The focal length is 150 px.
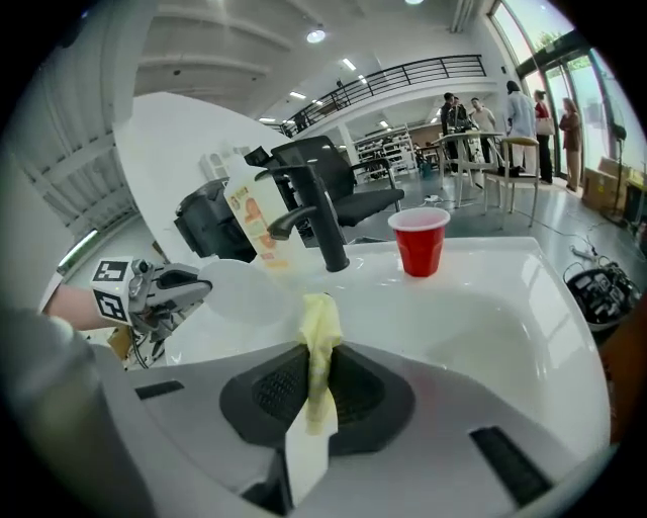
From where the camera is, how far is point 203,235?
1.199 metres

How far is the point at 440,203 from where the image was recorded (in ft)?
4.873

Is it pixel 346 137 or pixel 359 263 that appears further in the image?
pixel 346 137

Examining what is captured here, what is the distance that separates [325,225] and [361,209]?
53.5 cm

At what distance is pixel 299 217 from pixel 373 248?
0.156 meters

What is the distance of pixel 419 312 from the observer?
0.176 metres

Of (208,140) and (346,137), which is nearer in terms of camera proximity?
(208,140)

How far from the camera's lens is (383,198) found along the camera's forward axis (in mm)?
765

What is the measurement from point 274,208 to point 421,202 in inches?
82.43

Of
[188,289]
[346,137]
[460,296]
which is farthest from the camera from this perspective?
[346,137]

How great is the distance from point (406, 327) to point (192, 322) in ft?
1.516

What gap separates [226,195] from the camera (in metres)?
0.262

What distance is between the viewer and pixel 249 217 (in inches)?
10.72

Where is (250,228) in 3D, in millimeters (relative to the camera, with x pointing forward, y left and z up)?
(291, 150, 75)

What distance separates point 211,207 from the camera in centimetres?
110.2

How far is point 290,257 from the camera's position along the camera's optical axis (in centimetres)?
30.6

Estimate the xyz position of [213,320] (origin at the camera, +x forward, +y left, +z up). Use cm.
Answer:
(28.3, 24.1, -12.2)
